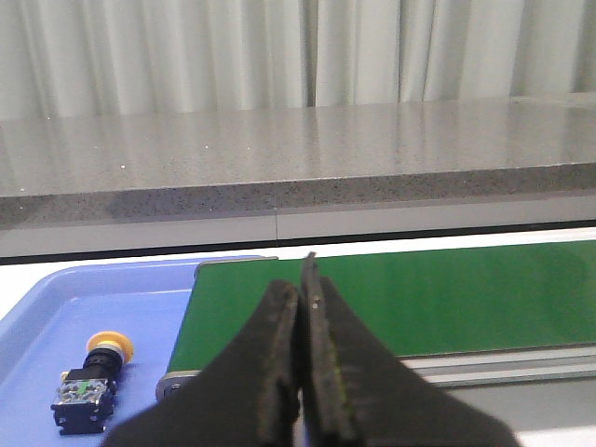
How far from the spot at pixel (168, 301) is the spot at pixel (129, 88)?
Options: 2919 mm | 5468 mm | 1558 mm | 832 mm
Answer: 832 mm
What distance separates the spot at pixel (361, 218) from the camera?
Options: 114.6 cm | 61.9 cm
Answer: 61.9 cm
